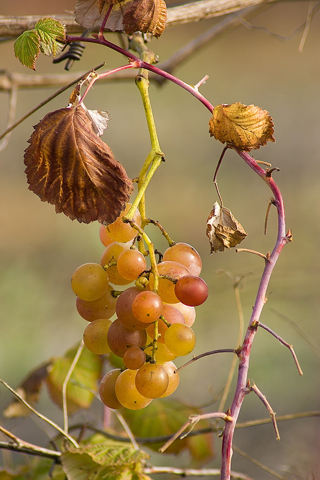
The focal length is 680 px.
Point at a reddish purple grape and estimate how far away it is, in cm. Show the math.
Pixel: (191, 290)
Edge pixels: (175, 284), (207, 296)
Span in the image = sqrt((207 - 175)^2 + (296 - 284)^2) = 34 px
Real span ≈ 1.4 cm
Distance = focal length * real span / span in the image = 680 * 1.4 / 34 = 28.0 cm
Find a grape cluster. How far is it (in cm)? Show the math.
Pixel: (139, 313)
Edge pixels: (129, 203), (141, 407)
Span in the image = sqrt((141 - 129)^2 + (407 - 203)^2) = 204 px
Real span ≈ 9.0 cm
Distance = focal length * real span / span in the image = 680 * 9.0 / 204 = 30.0 cm
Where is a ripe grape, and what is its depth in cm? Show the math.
Pixel: (128, 309)
Edge pixels: (125, 290), (132, 329)
Span in the image = sqrt((132 - 125)^2 + (329 - 290)^2) = 40 px
Real span ≈ 1.7 cm
Distance = focal length * real span / span in the image = 680 * 1.7 / 40 = 28.9 cm
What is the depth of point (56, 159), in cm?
29.1
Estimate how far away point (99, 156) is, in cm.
29.0
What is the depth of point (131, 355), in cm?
29.0
